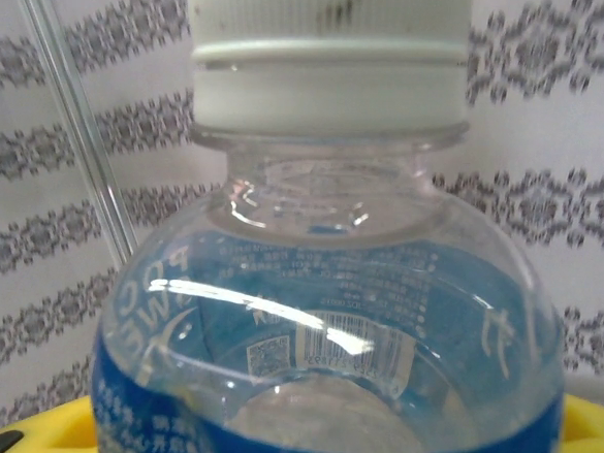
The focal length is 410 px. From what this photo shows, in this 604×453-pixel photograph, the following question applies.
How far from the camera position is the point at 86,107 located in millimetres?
702

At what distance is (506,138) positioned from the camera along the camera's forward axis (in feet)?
1.178

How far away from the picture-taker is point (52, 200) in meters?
0.689

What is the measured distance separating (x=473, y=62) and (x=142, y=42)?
45.2 cm

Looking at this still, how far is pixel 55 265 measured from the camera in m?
0.697

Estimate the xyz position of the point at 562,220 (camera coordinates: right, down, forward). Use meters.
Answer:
(0.233, -0.006, 0.355)

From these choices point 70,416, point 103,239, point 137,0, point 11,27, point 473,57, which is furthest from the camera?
point 103,239

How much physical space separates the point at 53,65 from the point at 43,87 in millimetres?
38

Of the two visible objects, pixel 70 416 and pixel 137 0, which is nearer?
pixel 70 416

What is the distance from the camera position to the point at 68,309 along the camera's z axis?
2.350 feet

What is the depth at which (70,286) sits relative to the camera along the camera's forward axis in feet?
2.355

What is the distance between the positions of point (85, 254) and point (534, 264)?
709mm

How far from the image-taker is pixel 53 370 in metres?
0.700

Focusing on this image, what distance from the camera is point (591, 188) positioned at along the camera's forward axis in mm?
334

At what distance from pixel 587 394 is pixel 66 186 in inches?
31.40

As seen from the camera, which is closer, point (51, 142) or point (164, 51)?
point (164, 51)

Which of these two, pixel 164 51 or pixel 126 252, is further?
pixel 126 252

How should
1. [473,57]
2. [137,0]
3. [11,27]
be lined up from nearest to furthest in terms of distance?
[473,57]
[137,0]
[11,27]

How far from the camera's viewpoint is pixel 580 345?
1.254ft

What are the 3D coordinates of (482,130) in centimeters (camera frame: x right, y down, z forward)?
(16.6, -8.8, 36.9)

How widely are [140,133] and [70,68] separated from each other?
17.2cm

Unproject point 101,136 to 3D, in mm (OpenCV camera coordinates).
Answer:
(-350, -157, 717)
